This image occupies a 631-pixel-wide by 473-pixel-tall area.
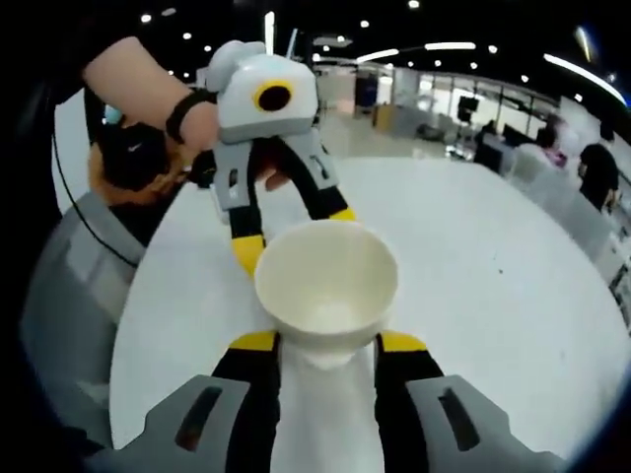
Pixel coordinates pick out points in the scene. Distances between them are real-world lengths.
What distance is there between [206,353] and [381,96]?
5.253 metres

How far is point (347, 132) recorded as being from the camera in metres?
4.134

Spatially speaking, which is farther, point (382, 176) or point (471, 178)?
point (471, 178)

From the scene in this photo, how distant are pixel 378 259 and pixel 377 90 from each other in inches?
207.51

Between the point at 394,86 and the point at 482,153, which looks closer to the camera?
the point at 482,153

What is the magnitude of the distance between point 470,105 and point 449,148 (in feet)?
3.956

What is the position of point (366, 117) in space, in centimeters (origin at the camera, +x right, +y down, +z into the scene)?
(95.9, -295.1, 438.4)

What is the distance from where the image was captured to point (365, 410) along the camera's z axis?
0.436ft

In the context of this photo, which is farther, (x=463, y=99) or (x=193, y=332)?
(x=463, y=99)

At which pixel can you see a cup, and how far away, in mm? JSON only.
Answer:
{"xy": [324, 281], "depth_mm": 138}

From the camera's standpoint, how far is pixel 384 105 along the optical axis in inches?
153.56

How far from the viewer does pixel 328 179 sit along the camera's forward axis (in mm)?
165

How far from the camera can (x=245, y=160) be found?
0.493 ft

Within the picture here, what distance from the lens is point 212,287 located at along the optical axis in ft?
0.758

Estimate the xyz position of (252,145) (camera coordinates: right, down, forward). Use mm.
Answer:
(-63, -80, 157)

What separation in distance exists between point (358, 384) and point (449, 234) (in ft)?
0.964

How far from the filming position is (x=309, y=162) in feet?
0.537

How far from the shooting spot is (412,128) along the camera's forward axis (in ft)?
13.024
